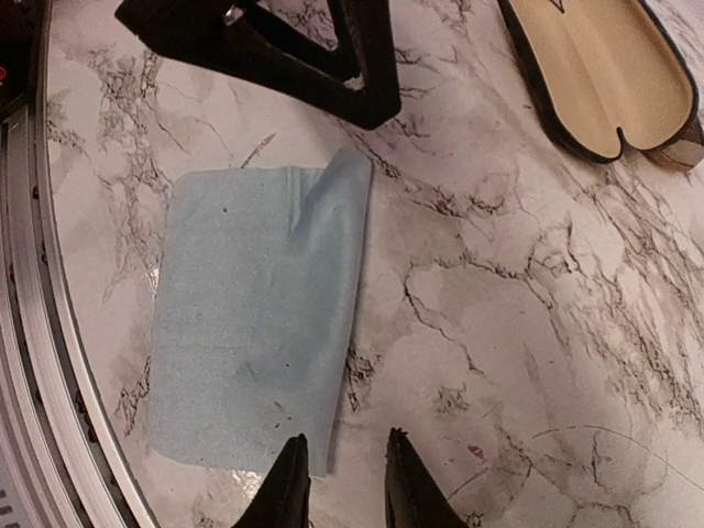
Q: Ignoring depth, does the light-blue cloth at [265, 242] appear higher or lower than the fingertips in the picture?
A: The light-blue cloth at [265, 242] is higher in the picture.
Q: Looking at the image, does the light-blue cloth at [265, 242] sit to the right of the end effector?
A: no
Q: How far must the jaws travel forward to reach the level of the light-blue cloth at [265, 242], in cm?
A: Still 9.6 centimeters.
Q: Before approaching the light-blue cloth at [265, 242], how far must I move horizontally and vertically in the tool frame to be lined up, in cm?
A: Move the gripper 3.6 centimeters left and 2.1 centimeters up.
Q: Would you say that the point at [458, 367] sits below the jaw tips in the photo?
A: No.
